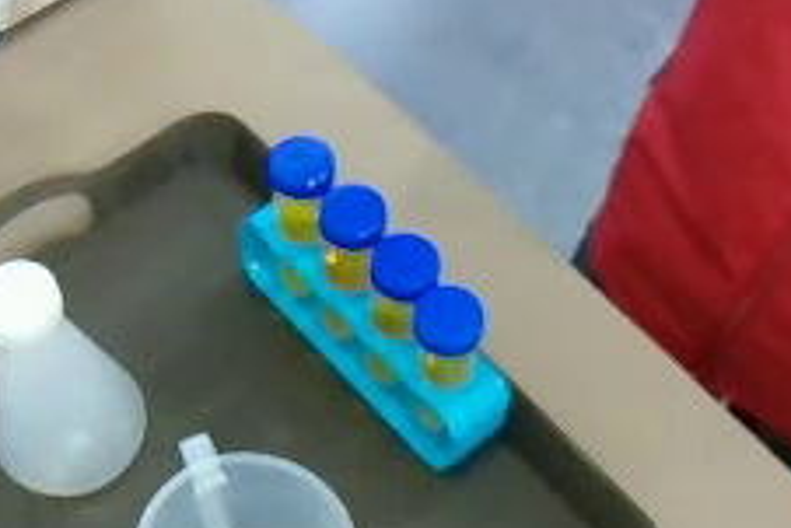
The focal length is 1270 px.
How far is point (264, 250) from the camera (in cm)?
69.0
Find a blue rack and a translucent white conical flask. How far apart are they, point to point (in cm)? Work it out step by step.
Blue rack: at (439, 424), depth ≈ 63.7 cm
Translucent white conical flask: at (68, 400), depth ≈ 60.0 cm
Gap in the image plane ≈ 18.0 cm
Depth gap = 63.7 - 60.0 = 3.7 cm
Straight-line distance = √(gap in the image plane² + depth gap²) = √(18.0² + 3.7²) = 18.4 cm
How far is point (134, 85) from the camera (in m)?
0.79
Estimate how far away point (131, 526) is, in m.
0.65
